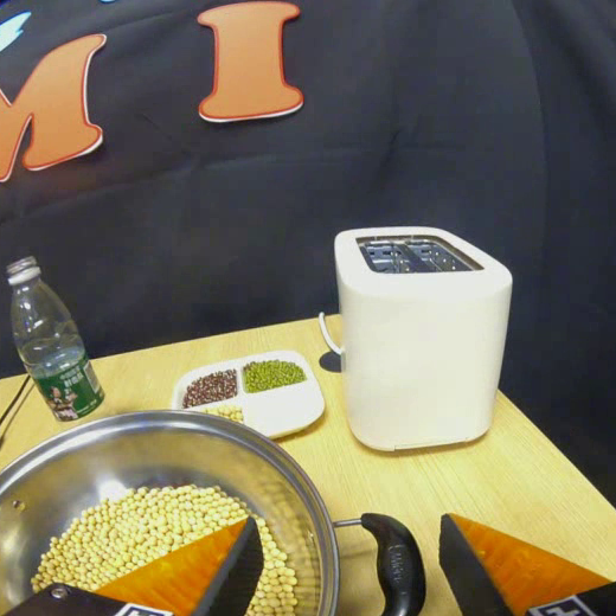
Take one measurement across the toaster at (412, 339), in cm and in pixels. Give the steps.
True size ≈ 10.6 cm
Opposite edges: (345, 333), (503, 347)
Size in the image = √((503 - 345)² + (347 - 333)²) = 159 px
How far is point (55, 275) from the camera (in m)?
0.462
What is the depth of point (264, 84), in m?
0.419
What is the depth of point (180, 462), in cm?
24.6
